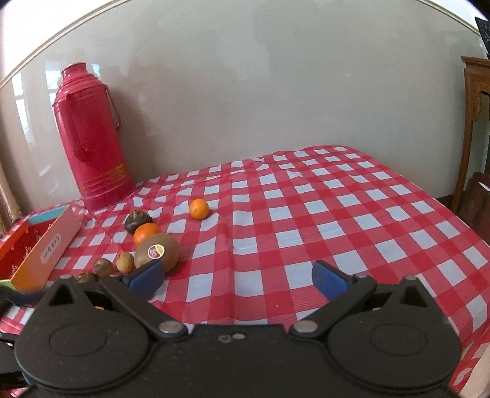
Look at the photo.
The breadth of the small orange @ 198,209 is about 3 centimetres.
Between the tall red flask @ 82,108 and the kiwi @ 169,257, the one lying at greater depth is the tall red flask.
